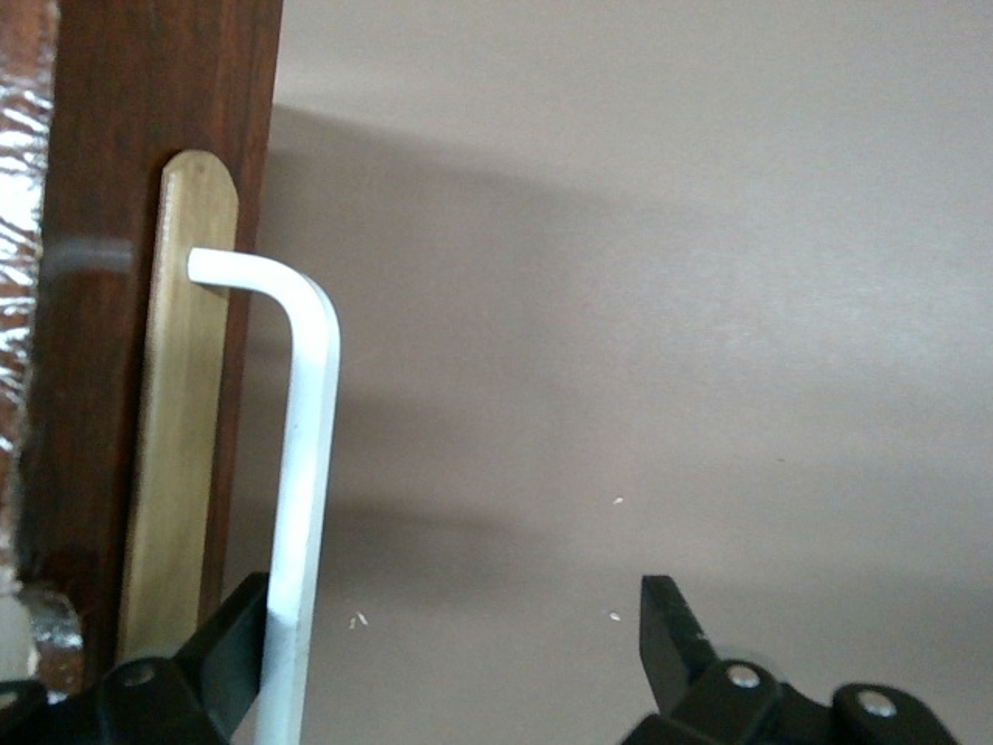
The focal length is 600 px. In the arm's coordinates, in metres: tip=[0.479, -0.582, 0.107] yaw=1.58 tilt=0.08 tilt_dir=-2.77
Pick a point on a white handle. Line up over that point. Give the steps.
White handle: pixel (315, 360)
Where the gripper would land: (487, 507)
Offset right in the picture ≈ -0.025 m
Offset up in the picture ≈ 0.067 m
Picture right, in the arm's axes = (cos(yaw), sin(yaw)) = (cos(1.58), sin(1.58)) = (-0.009, 1.000)
Picture up, in the arm's axes = (-sin(yaw), cos(yaw)) = (-1.000, -0.009)
Move = offset right × picture right + offset up × picture up = -0.025 × (-0.009, 1.000) + 0.067 × (-1.000, -0.009) = (-0.067, -0.026) m
Target = tip + move = (0.479, -0.582) + (-0.067, -0.026) = (0.412, -0.608) m
Length of the move = √((-0.067)² + (-0.026)²) = 0.072 m
Lined up to begin with (within 0.02 m)? 0.072 ≥ 0.02, so no
